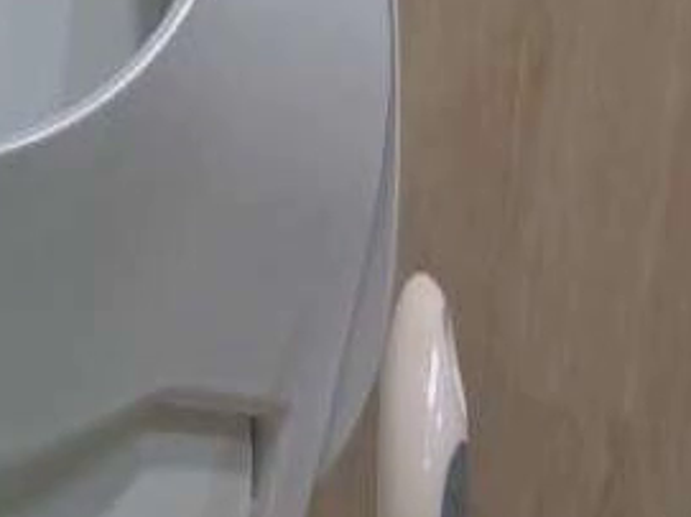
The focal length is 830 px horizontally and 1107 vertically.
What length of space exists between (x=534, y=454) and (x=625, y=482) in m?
0.07

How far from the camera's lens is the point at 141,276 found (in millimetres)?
250

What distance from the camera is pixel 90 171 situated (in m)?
0.23

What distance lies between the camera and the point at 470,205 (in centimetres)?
67.7

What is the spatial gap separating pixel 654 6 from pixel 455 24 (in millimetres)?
175

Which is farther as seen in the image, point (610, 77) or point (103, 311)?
point (610, 77)

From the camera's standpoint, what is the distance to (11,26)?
0.29m

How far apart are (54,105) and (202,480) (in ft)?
0.36

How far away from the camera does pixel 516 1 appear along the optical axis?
0.68 m

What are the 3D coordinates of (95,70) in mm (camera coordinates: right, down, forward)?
(-88, -49, 304)

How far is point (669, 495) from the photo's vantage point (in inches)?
21.00

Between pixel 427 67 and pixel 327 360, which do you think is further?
pixel 427 67

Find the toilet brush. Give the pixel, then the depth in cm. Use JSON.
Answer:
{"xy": [421, 480], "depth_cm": 19.5}

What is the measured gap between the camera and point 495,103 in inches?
26.58

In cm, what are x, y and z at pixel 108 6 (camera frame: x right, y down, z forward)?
(-8.5, -6.7, 31.0)

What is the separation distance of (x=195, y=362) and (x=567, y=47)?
455 millimetres

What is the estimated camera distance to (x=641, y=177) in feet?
1.91

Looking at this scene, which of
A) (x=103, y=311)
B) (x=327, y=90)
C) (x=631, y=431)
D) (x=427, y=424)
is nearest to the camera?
(x=427, y=424)
